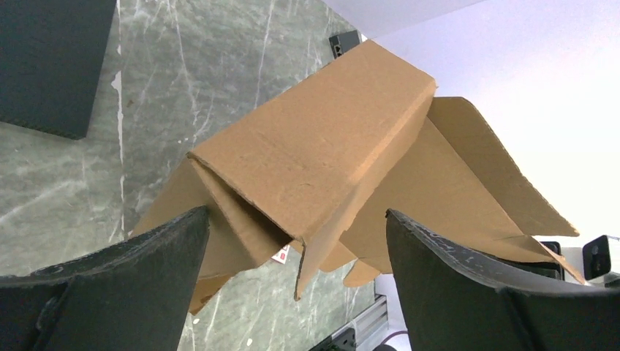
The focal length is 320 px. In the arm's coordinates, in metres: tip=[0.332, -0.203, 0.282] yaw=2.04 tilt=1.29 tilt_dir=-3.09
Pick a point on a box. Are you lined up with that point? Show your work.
Box: at (358, 146)
Going straight down, the gripper lands at: (296, 214)
Offset right in the image ≈ 0.040 m
Offset up in the image ≈ 0.040 m
Image right, in the arm's axes = (cos(yaw), sin(yaw)) = (cos(2.04), sin(2.04)) = (-0.452, 0.892)
Image up, in the arm's axes = (-sin(yaw), cos(yaw)) = (-0.892, -0.452)
Move = offset right * image right + offset up * image up = 0.040 * (-0.452, 0.892) + 0.040 * (-0.892, -0.452) = (-0.054, 0.018) m
Target = tip + move = (0.332, -0.203) + (-0.054, 0.018) = (0.278, -0.185) m
Length of the move = sqrt((-0.054)^2 + 0.018^2) = 0.057 m
Lined up (within 0.02 m)? 0.057 >= 0.02, so no
